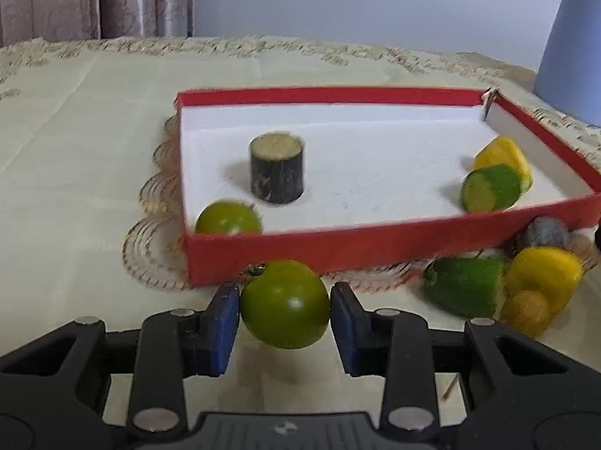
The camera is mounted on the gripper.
Imagine sliding the green tomato located at (286, 303) to where the red-rimmed white tray located at (386, 154) is: how far left/right, up/down and forward/back does it go, by the camera's axes?
Answer:
0.08 metres to the right, 0.07 metres up, 0.20 metres forward.
Is the 0.05 metres finger gap wide enough to fit the green tomato located at (286, 303)? Answer yes or no.
Answer:
Yes.
Pretend the robot grabs the green tomato located at (286, 303) and brings it to the blue kettle located at (586, 76). Does the gripper carry it left or right in the frame?
Answer:
Right.
is the green tomato located at (286, 303) closer to the camera than the blue kettle located at (586, 76) or farther? one word please
Answer:
Closer.
Which way does the red-rimmed white tray located at (386, 154) have to go in the picture to reach the blue kettle located at (586, 76)? Up or down?
Answer:
Up.
